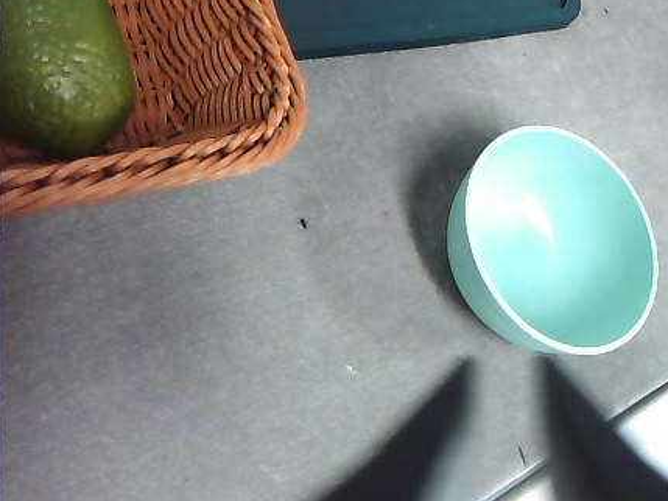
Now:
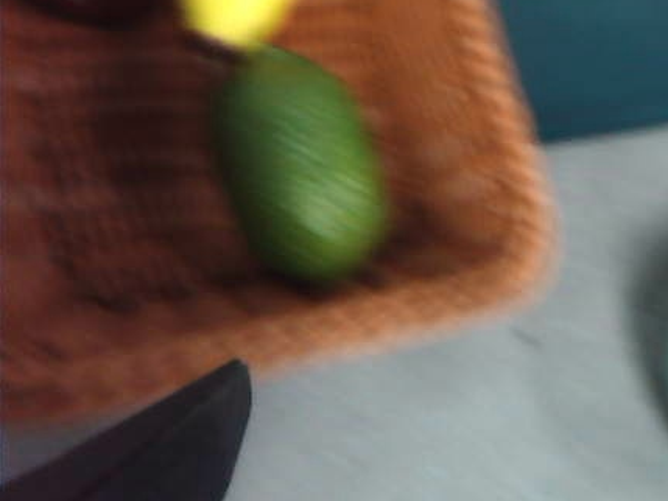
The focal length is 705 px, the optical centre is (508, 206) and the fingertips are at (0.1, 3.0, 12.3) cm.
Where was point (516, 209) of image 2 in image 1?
[272, 84]
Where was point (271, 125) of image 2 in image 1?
out of view
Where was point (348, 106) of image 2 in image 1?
out of view
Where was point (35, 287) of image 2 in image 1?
out of view
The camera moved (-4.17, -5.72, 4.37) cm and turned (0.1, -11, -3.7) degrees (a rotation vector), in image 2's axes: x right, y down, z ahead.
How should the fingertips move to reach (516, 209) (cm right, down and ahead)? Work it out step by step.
In image 1: (272, 84)
Lens distortion: small
Without the rotation = (272, 84) rotated by (-0.1, 11, 3.7) degrees = (423, 80)
Parallax in y = 80 − 209 = -129 px
Pixels from centre = 80 − 206 = -126 px
Depth = (focal length × move down − pixels from centre × move ahead) ÷ parallax = (705 × (-5.72) − (-126) × 4.37) ÷ (-129) = (-4032.6 − (-550.62)) ÷ (-129) = -3481.98 ÷ (-129) = 27.0 cm
Right of the camera = (x − centre x) × depth ÷ focal length = (516 − 508) × 27.0 ÷ 705 = 0.3 cm
Down from the camera = (y − centre y) × depth ÷ focal length = (209 − 206) × 27.0 ÷ 705 = 0.1 cm
From the fingertips = (right, down, depth) − fingertips = (0.3, 0.1, 27.0) − (0.1, 3.0, 12.3) = (0.2, -2.9, 14.7) cm
Would the fingertips close on that exact spot? no
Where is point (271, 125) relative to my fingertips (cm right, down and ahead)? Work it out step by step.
In image 1: out of view, so can't triangulate
Depth by eye ≈ 24.4 cm
Right of the camera = (x − centre x) × depth ÷ focal length = (271 − 508) × 24.4 ÷ 705 = -8.2 cm
Down from the camera = (y − centre y) × depth ÷ focal length = (125 − 206) × 24.4 ÷ 705 = -2.8 cm
From the fingertips = (right, down, depth) − fingertips = (-8.2, -2.8, 24.4) − (0.1, 3.0, 12.3) = (-8.3, -5.8, 12.1) cm
Would the fingertips close on that exact spot? no
